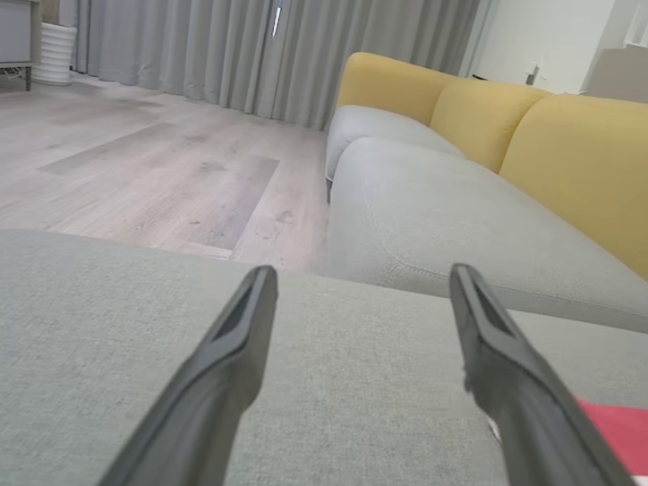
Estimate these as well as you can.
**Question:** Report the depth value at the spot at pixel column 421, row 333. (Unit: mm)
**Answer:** Depth: 362mm.

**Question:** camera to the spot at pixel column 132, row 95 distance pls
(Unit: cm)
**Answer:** Around 317.7cm.

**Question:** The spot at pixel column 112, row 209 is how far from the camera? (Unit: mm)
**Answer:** The depth is 1369mm.

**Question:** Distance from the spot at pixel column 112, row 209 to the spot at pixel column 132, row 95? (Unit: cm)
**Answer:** Roughly 216.1cm.

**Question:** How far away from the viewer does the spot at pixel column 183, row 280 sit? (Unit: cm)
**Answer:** Approximately 37.6cm.

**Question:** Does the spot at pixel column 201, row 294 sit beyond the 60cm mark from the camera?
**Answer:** no

